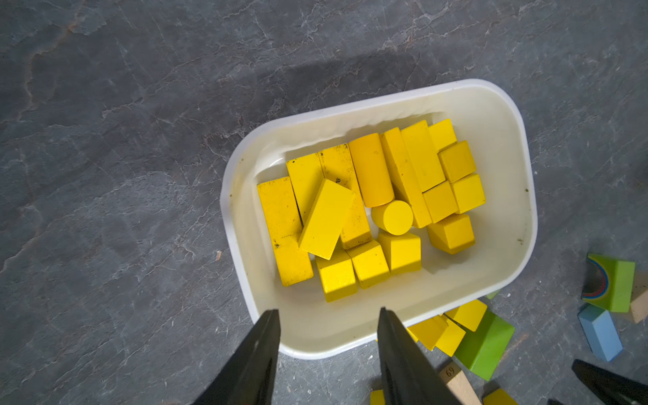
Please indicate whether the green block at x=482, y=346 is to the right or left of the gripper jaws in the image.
right
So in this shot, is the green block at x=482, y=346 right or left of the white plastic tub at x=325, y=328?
right
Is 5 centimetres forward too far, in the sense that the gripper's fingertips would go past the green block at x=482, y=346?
no
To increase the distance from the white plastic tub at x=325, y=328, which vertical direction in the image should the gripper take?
up
